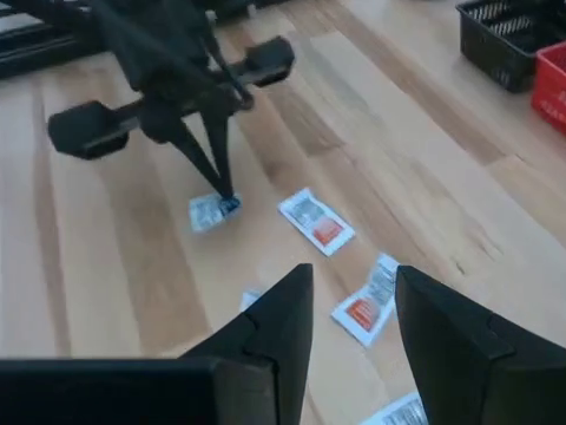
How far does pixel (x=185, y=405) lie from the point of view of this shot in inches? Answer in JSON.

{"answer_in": 1.5}

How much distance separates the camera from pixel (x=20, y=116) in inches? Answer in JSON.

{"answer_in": 17.3}

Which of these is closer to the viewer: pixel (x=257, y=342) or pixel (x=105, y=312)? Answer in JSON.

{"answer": "pixel (x=257, y=342)"}

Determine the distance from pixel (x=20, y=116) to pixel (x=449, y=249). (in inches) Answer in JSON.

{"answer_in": 18.1}

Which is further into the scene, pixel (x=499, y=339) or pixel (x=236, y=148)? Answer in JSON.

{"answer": "pixel (x=236, y=148)"}

